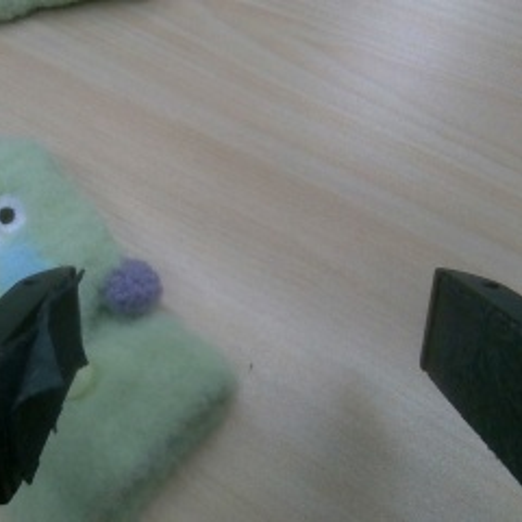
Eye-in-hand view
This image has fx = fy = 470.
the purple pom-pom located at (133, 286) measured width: 1.6 cm.
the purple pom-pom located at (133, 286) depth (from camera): 12.5 cm.
